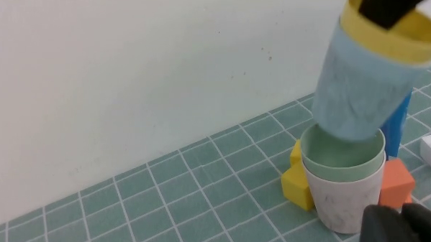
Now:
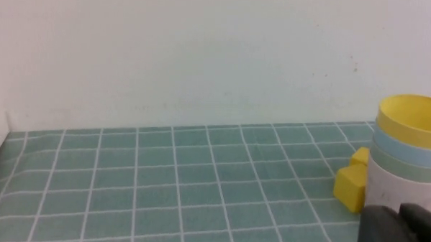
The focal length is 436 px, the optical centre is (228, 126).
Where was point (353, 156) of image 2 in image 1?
[292, 154]
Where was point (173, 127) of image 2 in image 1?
[114, 177]
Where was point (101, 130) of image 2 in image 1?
[42, 209]
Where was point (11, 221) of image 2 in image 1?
out of view
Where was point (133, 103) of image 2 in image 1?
[64, 172]
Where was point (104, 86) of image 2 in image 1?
[28, 168]
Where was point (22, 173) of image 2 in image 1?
out of view
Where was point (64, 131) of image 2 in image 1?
[6, 224]
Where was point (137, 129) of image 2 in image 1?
[79, 194]
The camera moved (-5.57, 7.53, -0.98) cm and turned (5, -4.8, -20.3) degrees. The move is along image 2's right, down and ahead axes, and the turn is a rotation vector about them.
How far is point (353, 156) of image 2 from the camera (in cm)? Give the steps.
In image 1: (292, 154)
Lens distortion: small
With the camera's turn undone = (292, 154) rotated by (-5, 4.8, 20.3) degrees = (309, 220)
Shift in y = 220 - 156 = 64 px
Pixels from centre = 220 - 126 = 94 px
Depth = (focal length * move down - pixels from centre * move ahead) / shift = (436 * 7.53 - 94 * (-0.98)) / 64 = (3283.08 - (-92.12)) / 64 = 3375.2 / 64 = 52.7 cm
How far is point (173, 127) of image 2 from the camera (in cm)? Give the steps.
In image 1: (114, 177)
Lens distortion: small
With the camera's turn undone = (114, 177) rotated by (-5, 4.8, 20.3) degrees = (134, 178)
Shift in y = 178 - 127 = 51 px
Pixels from centre = 178 - 126 = 52 px
Depth = (focal length * move down - pixels from centre * move ahead) / shift = (436 * 7.53 - 52 * (-0.98)) / 51 = (3283.08 - (-50.96)) / 51 = 3334.04 / 51 = 65.4 cm
